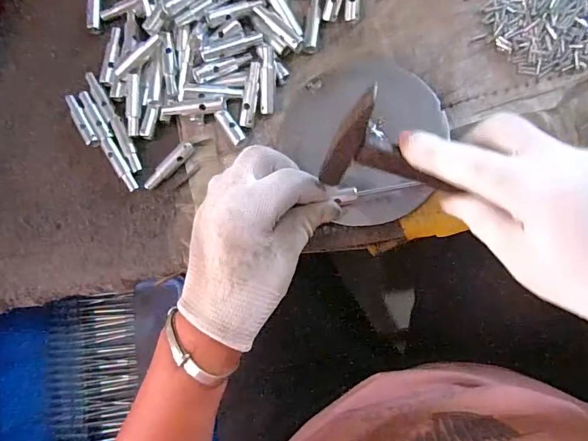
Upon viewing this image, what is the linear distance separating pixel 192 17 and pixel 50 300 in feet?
1.623

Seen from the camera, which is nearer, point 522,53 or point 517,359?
point 522,53

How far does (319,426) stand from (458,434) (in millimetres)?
123

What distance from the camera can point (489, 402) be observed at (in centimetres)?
30.2

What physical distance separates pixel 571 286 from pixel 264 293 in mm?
175

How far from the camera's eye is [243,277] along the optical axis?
0.262 metres

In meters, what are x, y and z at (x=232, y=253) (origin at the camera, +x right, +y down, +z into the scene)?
(-0.038, 0.020, 0.258)

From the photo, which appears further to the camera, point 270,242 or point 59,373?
point 59,373

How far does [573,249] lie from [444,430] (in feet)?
0.497

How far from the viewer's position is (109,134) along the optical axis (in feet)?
1.177

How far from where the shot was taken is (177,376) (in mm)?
269

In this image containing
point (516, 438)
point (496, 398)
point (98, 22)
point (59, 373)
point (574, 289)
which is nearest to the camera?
point (574, 289)

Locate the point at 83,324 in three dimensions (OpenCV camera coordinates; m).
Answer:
(-0.333, 0.164, 0.671)

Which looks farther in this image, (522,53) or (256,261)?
(522,53)

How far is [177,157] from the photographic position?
13.42 inches

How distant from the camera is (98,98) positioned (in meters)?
0.366

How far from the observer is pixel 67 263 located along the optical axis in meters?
0.654

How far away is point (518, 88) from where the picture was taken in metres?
0.318

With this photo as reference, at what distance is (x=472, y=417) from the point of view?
0.949 feet

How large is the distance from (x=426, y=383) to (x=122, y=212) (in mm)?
565

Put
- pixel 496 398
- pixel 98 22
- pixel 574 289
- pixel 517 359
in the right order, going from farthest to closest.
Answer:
pixel 517 359 → pixel 98 22 → pixel 496 398 → pixel 574 289

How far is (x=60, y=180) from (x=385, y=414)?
1.791 feet

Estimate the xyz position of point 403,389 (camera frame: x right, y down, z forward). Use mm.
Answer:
(92, 143, 350)
